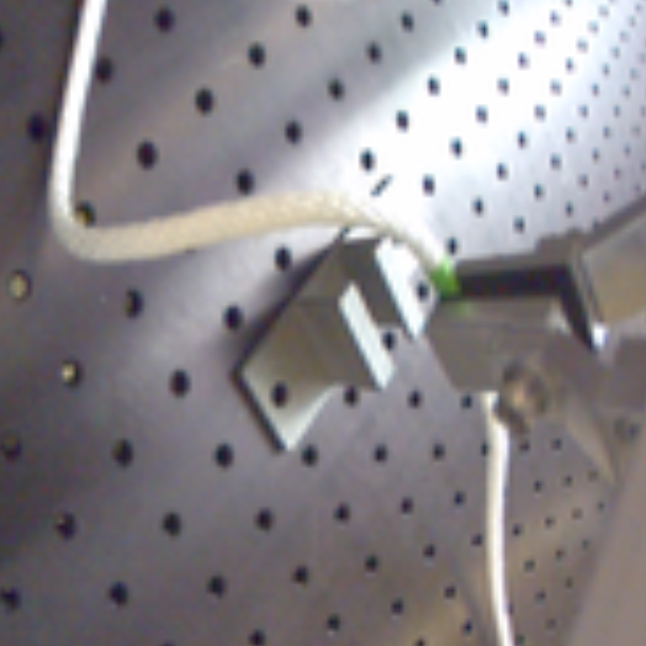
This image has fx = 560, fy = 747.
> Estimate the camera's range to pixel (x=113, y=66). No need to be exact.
About 16 centimeters
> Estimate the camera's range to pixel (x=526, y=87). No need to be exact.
About 28 centimeters
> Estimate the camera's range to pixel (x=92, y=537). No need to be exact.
About 16 centimeters
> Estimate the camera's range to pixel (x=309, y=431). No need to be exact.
About 20 centimeters
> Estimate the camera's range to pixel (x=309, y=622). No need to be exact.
About 20 centimeters
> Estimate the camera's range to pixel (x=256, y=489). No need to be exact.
About 19 centimeters
